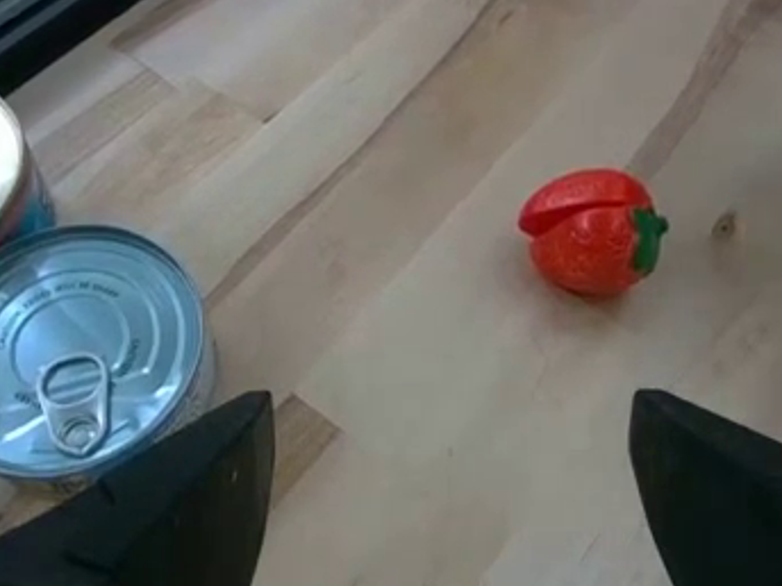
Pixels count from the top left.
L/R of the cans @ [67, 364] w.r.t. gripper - Left.
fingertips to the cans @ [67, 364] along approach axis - 10.6 cm.
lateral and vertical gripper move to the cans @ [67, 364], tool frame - 11.0 cm to the left, 4.3 cm down.
